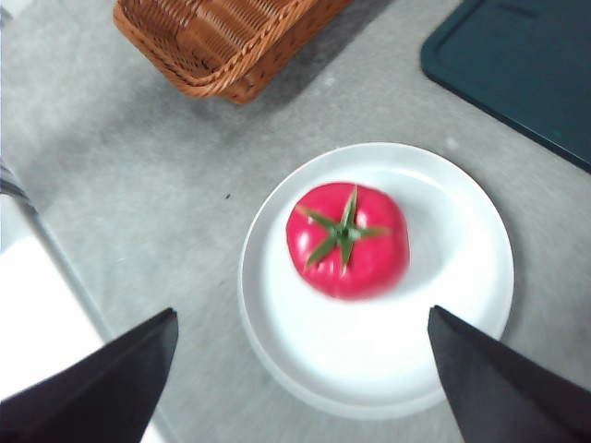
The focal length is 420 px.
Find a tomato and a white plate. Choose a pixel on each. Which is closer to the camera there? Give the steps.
Tomato: at (347, 235), depth ≈ 24.9 cm
White plate: at (355, 359), depth ≈ 27.7 cm
Compare the depths: 24.9 < 27.7
Answer: tomato
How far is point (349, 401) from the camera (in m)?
0.260
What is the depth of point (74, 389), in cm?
7.9
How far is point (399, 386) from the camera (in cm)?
26.0
